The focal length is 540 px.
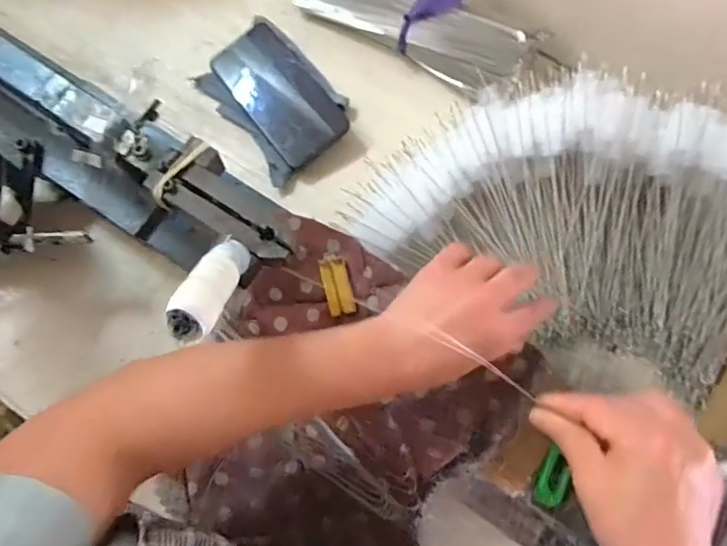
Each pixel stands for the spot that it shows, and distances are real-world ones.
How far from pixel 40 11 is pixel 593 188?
62.7 centimetres

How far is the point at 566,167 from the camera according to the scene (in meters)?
0.50

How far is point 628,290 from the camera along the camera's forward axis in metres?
0.52

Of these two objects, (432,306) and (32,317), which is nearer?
(432,306)

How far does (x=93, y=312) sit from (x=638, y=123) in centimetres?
54.2

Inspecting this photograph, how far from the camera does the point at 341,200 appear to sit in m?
0.55

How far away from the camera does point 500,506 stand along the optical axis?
1.587 ft

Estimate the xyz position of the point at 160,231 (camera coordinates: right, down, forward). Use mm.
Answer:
(-190, -38, 494)

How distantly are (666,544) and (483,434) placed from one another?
16.9 cm

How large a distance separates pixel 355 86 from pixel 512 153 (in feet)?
0.67

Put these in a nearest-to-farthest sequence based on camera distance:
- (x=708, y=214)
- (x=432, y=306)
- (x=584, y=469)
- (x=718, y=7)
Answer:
(x=584, y=469) → (x=432, y=306) → (x=718, y=7) → (x=708, y=214)

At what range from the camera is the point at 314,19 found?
1.999 feet

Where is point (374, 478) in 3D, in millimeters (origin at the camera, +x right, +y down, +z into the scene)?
(10, 182, 474)

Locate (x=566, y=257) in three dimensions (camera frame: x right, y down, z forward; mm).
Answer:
(187, -14, 508)

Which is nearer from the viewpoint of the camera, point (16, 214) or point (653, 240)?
point (16, 214)

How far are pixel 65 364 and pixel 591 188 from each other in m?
0.52

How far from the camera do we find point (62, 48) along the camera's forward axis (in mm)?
575

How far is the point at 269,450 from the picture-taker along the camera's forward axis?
476 millimetres

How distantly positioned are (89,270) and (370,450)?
1.105ft

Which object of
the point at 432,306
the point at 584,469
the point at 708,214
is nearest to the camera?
the point at 584,469

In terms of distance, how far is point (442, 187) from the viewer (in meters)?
0.49

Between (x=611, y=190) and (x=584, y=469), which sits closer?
(x=584, y=469)

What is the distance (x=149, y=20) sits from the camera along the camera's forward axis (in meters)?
0.60
